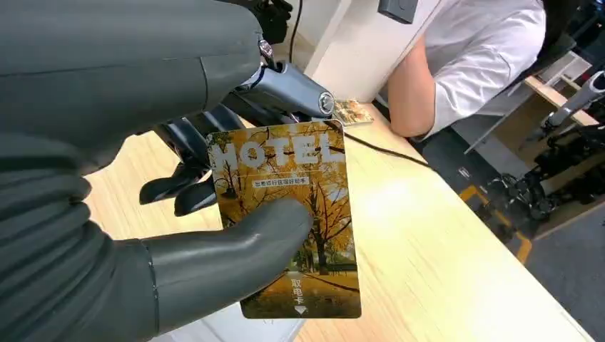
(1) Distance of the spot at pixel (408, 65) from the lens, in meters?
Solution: The depth is 0.558 meters.
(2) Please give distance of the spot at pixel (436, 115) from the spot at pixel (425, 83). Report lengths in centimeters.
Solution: Estimated: 6.0 centimeters.
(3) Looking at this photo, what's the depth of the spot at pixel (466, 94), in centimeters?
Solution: The camera is 54.6 centimeters from the spot at pixel (466, 94).
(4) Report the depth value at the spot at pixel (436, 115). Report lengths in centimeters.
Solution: I'd say 55.1 centimeters.
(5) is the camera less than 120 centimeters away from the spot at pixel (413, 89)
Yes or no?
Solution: yes
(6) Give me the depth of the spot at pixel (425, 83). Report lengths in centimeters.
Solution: Maybe 55.0 centimeters.
